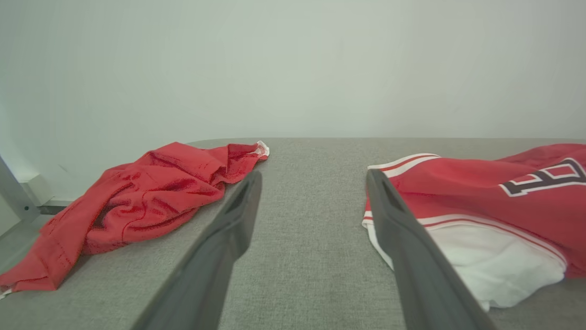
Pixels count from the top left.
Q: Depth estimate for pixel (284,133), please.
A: approximately 64.2 centimetres
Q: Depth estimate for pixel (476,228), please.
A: approximately 18.7 centimetres
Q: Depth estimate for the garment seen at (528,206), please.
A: approximately 17.1 centimetres
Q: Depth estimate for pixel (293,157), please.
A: approximately 39.4 centimetres
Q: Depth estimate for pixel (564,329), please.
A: approximately 15.6 centimetres
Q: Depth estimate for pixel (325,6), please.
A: approximately 50.8 centimetres
